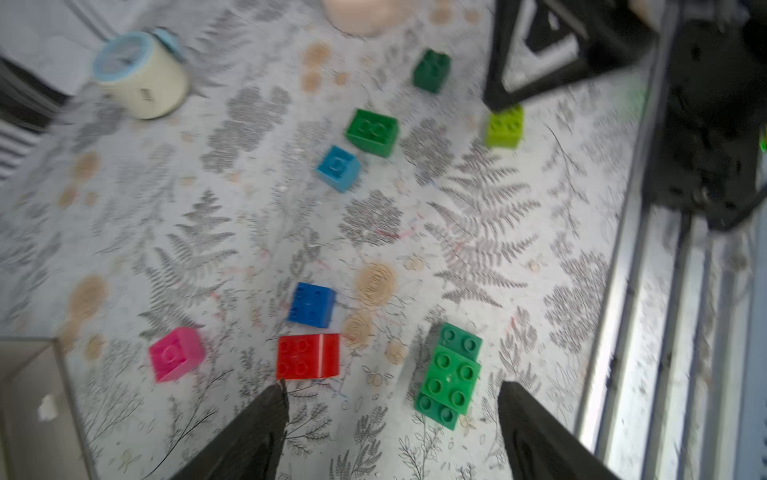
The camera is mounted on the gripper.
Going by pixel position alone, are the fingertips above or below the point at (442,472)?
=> above
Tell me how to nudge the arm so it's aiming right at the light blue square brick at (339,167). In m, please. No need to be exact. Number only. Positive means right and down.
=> -0.05, -0.03
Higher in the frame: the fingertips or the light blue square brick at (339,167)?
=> the light blue square brick at (339,167)
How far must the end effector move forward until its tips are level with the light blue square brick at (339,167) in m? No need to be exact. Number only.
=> 0.21
